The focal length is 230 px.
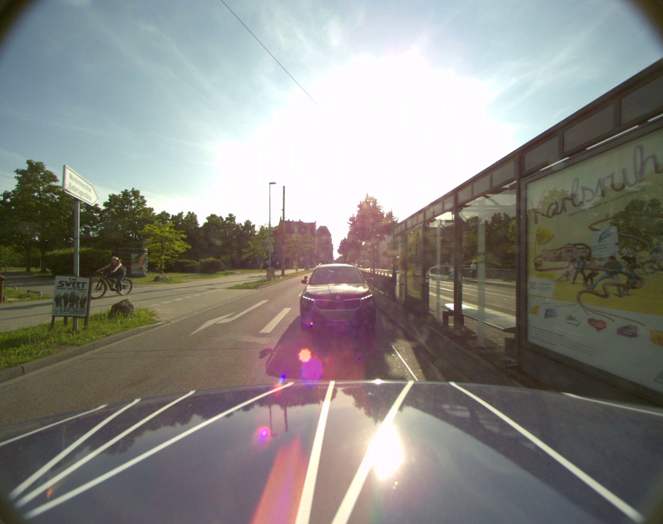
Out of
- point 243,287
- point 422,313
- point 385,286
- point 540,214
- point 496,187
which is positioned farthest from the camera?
point 243,287

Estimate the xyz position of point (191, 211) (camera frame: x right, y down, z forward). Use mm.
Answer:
(-28750, -10859, 47511)

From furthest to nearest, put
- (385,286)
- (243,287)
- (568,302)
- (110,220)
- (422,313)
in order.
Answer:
(110,220), (243,287), (385,286), (422,313), (568,302)

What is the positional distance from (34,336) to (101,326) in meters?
1.04

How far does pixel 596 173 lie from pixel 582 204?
26 centimetres

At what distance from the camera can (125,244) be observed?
119 ft

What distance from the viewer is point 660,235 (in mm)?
1483

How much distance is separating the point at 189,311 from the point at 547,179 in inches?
384

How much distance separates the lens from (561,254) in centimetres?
211

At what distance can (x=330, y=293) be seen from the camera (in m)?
5.51

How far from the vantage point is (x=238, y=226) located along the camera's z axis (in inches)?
2218

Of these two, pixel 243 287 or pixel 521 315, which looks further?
pixel 243 287

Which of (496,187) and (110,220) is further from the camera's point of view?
(110,220)

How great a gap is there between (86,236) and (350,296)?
148ft

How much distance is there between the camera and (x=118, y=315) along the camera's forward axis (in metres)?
6.37

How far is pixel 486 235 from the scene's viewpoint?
3.15 m

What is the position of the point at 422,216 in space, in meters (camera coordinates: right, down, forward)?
(2.01, -1.08, 5.22)

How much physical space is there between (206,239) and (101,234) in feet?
52.3

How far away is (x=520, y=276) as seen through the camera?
2503 mm

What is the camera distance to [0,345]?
4.41m

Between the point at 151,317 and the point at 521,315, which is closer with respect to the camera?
the point at 521,315

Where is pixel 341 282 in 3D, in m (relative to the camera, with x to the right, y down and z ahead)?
(0.28, 0.56, 7.19)

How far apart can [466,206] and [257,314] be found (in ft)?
22.6
